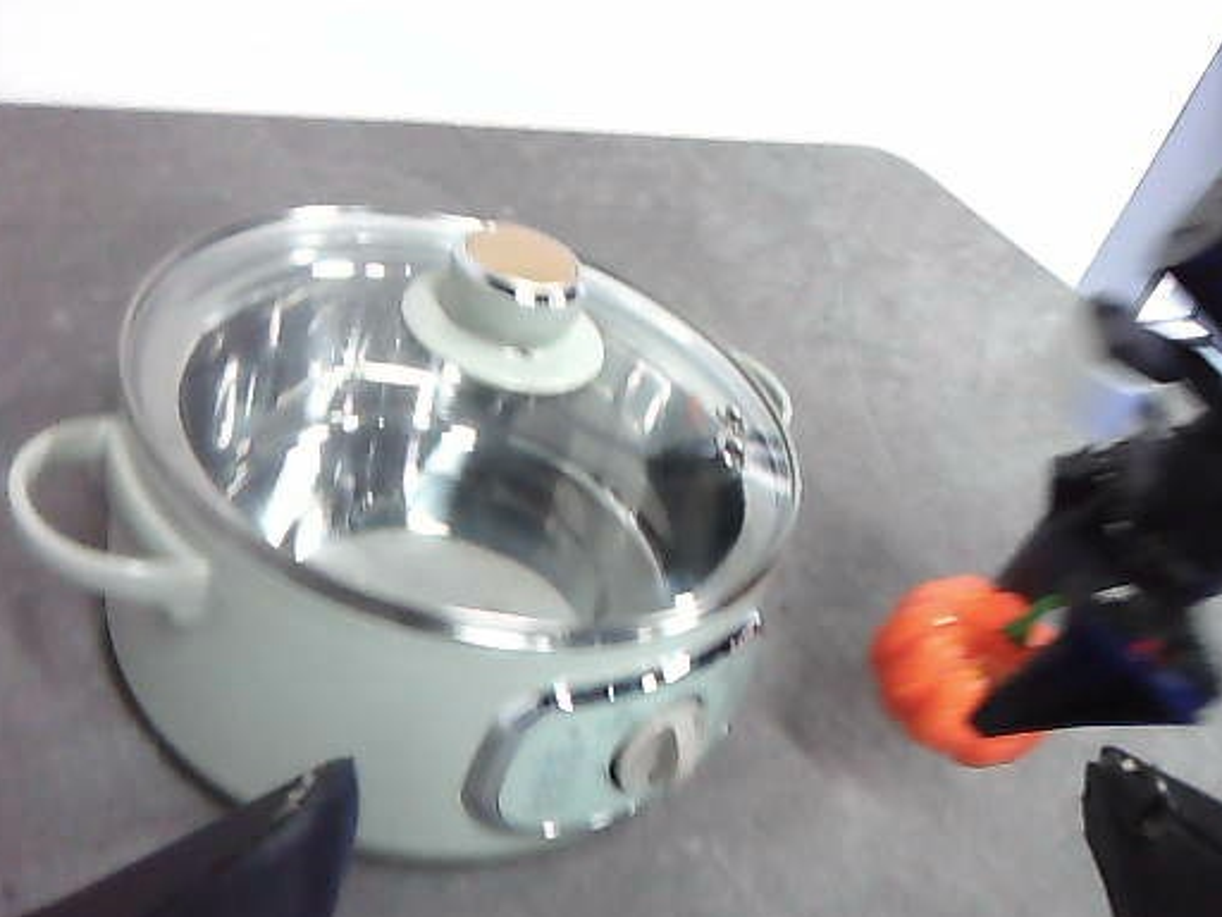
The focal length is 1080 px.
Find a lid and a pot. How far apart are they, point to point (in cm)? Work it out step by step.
Lid: pixel (643, 485), depth ~ 48.9 cm
Pot: pixel (452, 507), depth ~ 51.2 cm
Gap in the image plane ~ 9.2 cm
Depth gap = 51.2 - 48.9 = 2.3 cm
Straight-line distance = sqrt(gap in the image plane**2 + depth gap**2) = sqrt(9.2**2 + 2.3**2) = 9.5 cm
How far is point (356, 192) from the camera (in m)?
0.744
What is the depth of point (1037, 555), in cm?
45.2
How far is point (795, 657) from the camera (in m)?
0.560
